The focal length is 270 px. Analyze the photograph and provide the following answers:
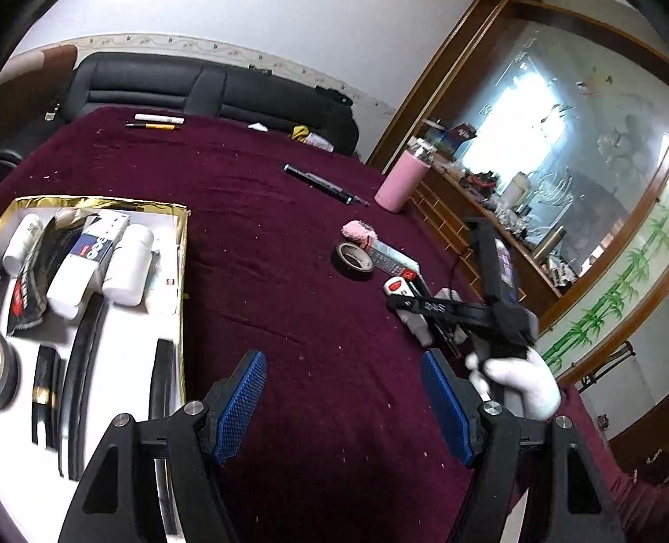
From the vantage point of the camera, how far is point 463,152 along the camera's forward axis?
1274 millimetres

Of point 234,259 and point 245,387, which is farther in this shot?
point 234,259

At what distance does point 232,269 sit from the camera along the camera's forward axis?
264mm

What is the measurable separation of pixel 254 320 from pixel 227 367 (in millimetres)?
55

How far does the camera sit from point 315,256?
1.143 feet

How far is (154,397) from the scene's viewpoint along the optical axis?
0.431 feet

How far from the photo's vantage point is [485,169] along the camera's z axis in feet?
3.848

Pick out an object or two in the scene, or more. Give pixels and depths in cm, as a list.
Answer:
- bottle (395, 289): 34.0 cm
- gold-rimmed white tray (182, 251): 20.1 cm

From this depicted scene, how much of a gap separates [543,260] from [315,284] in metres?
0.998

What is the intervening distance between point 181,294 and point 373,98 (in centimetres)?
192.7

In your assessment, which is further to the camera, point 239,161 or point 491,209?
point 491,209

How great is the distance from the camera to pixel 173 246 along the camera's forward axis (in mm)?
214

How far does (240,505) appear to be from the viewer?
0.116 meters

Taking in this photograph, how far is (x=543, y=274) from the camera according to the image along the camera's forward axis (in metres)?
0.793

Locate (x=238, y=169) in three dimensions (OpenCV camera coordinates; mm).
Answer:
(-167, -177, 423)

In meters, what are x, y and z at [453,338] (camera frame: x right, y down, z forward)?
(0.168, 0.093, 0.345)

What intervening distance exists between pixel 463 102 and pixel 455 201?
2.491ft

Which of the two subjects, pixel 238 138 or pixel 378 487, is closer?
pixel 378 487
